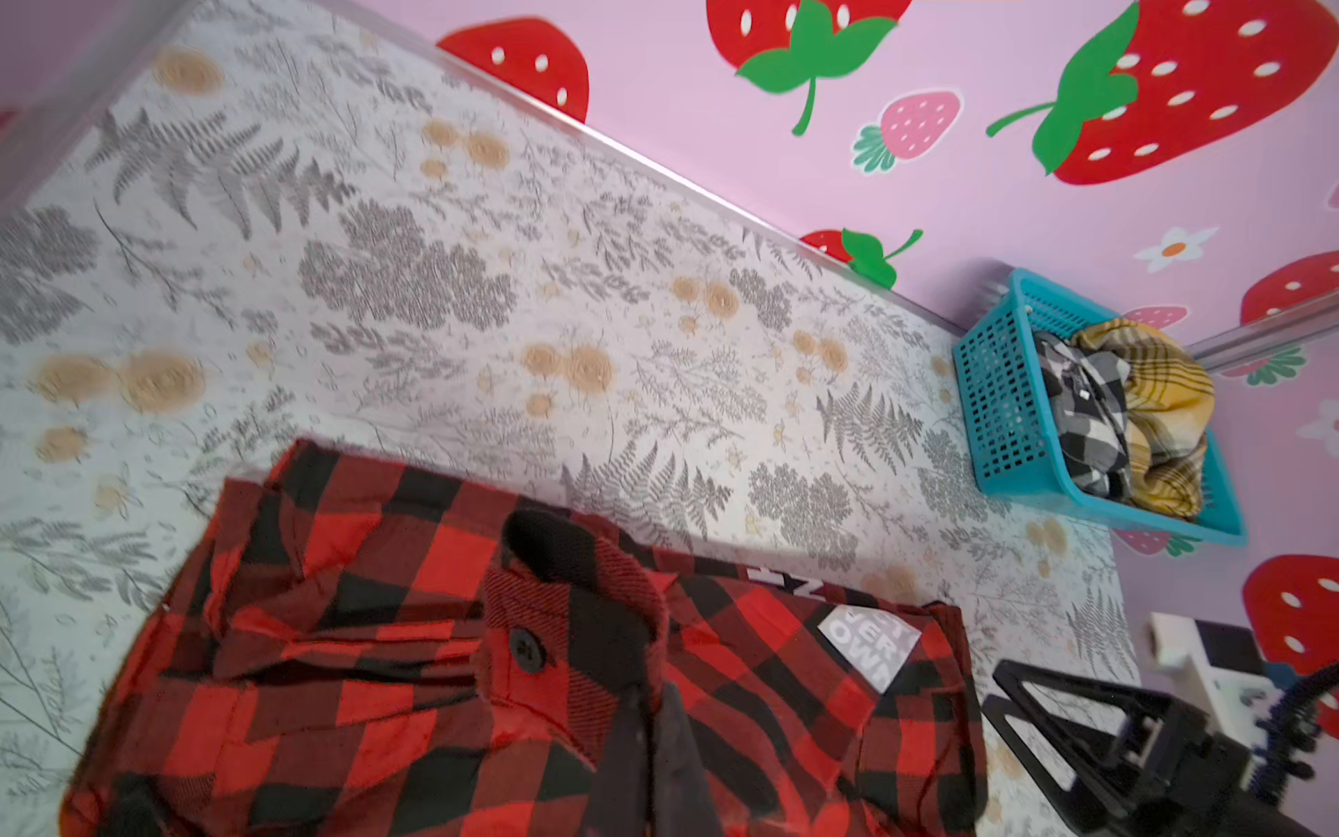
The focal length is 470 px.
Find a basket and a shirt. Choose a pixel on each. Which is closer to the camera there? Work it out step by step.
Basket: pixel (1006, 408), depth: about 51.3 cm
Shirt: pixel (397, 640), depth: about 28.2 cm
Compare the depths: 28.2 < 51.3
Closer: shirt
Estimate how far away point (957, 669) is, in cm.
41.2
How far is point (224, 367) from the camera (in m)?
0.314
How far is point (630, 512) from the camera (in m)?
0.383
